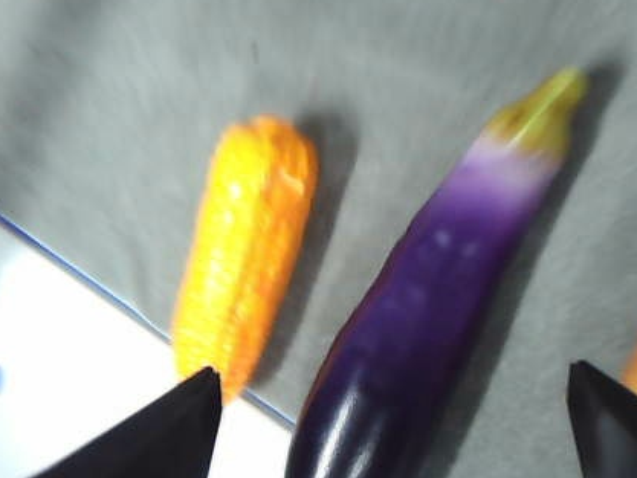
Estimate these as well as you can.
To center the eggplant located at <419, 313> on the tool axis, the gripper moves 0.8 cm to the right and 5.0 cm down.
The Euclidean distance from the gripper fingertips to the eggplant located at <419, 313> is 12.6 cm.
